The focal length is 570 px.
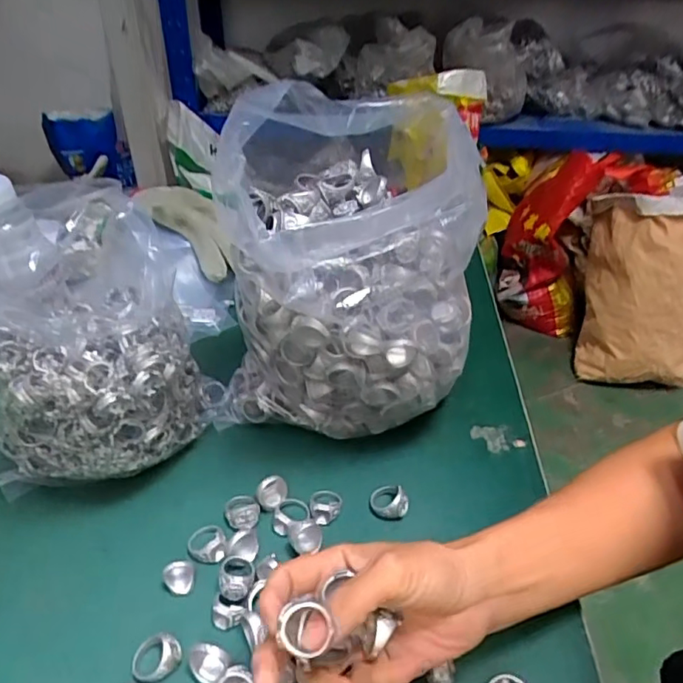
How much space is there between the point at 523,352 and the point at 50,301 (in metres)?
1.56

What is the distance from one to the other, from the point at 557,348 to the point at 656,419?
0.36m

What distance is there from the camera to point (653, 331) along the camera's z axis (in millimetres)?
1546

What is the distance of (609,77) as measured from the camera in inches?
70.04

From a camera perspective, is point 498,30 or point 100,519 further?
point 498,30

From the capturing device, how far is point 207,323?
626 mm

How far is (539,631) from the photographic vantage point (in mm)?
361

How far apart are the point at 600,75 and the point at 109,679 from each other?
6.578ft

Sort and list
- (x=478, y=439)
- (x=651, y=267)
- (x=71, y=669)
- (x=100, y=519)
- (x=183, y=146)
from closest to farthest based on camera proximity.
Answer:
(x=71, y=669), (x=100, y=519), (x=478, y=439), (x=651, y=267), (x=183, y=146)

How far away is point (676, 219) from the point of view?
1477 mm

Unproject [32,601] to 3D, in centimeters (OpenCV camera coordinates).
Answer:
(-20.6, 17.4, 37.9)

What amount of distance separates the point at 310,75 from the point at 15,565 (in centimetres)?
173.1

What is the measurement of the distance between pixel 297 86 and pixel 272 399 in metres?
0.24

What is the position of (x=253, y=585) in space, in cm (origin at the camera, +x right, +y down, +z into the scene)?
(-5.8, 16.0, 37.0)

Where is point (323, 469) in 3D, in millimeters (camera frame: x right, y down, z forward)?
(-15, 105, 464)

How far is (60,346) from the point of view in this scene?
0.39 m

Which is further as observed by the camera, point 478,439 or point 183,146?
point 183,146

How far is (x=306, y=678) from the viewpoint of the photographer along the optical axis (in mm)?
269

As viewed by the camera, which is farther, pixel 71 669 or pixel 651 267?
pixel 651 267

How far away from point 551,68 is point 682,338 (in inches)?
34.85

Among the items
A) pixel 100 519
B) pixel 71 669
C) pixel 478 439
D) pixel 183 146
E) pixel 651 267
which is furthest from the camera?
pixel 183 146

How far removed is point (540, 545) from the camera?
330 mm

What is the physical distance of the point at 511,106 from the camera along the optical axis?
169.6 cm
